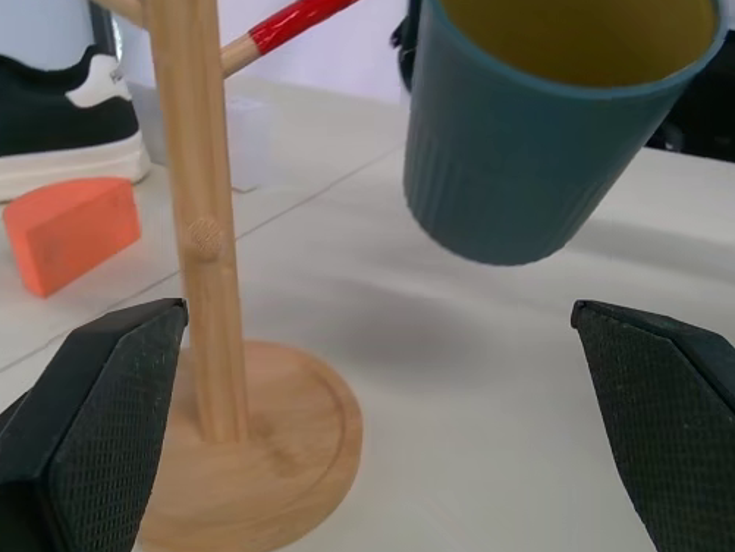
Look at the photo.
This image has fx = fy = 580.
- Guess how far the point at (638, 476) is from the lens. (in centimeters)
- about 8.5 centimeters
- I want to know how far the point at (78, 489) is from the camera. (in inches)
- about 2.4 inches
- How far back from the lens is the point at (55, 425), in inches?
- about 2.3 inches
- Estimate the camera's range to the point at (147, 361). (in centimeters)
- about 8.2 centimeters
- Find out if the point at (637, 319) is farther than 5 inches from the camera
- no
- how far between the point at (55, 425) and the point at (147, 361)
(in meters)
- about 0.023 meters
